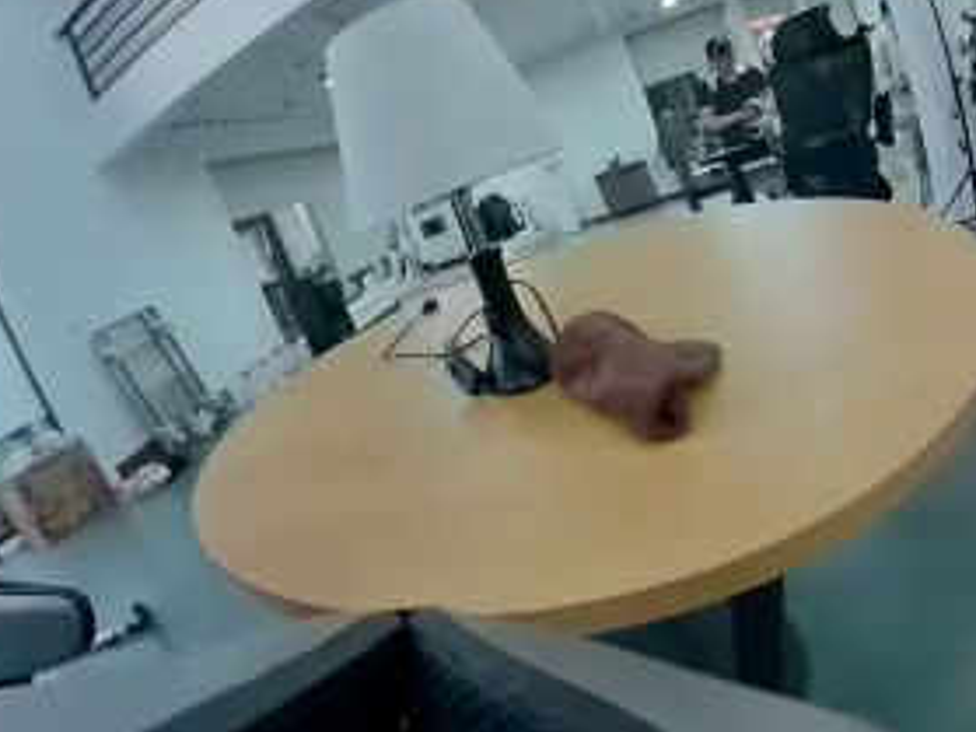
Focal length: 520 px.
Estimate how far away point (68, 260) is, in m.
3.386
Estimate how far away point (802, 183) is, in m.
1.663
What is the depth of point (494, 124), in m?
0.383
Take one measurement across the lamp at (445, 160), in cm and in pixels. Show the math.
Actual span ~ 34.5 cm
Endpoints: (372, 14), (547, 364)
Apparent span = sqrt((547 - 372)**2 + (364 - 14)**2) = 391 px
